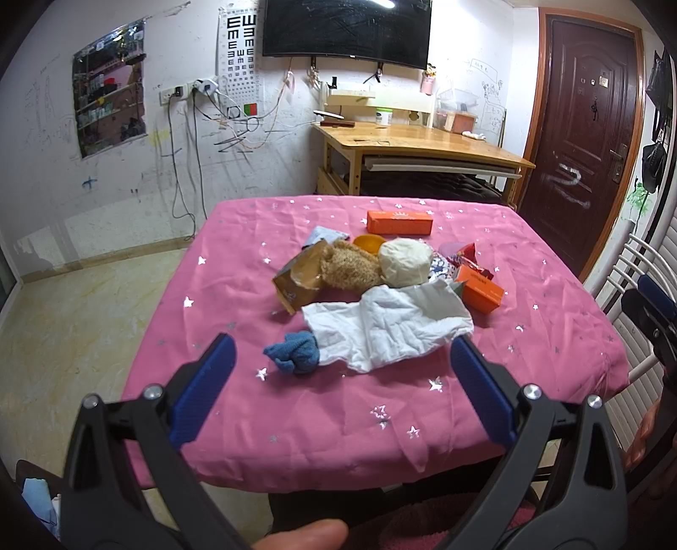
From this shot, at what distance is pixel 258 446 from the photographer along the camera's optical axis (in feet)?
0.45

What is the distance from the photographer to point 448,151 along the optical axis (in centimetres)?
93.4

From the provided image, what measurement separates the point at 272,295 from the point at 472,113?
1907mm

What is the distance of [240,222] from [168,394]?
334 millimetres

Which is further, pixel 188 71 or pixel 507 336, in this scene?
pixel 188 71

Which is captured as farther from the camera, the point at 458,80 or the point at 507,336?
the point at 458,80

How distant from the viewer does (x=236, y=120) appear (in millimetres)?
1202

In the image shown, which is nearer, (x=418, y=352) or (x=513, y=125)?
(x=418, y=352)

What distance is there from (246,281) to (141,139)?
5.006ft

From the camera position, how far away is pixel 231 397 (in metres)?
0.16

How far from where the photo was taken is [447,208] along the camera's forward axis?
0.44 metres

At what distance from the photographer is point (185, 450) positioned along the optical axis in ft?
0.40

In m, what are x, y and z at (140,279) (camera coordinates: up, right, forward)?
(-0.075, -1.287, 1.297)

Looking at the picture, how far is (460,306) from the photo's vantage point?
198mm

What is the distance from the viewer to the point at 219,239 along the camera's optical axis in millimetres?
327

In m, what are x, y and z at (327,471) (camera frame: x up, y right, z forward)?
(-0.134, -0.010, 0.133)

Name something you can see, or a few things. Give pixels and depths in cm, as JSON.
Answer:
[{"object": "crumpled white tissue", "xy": [389, 330], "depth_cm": 19.6}, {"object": "long orange box", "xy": [400, 222], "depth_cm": 34.5}, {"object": "pale round ball", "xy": [405, 261], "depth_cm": 22.8}, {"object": "small blue wad", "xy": [294, 352], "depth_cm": 17.4}, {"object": "torn brown packet", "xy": [298, 281], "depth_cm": 23.1}, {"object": "small orange box", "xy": [482, 294], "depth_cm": 22.7}]

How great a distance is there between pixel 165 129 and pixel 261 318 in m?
1.51
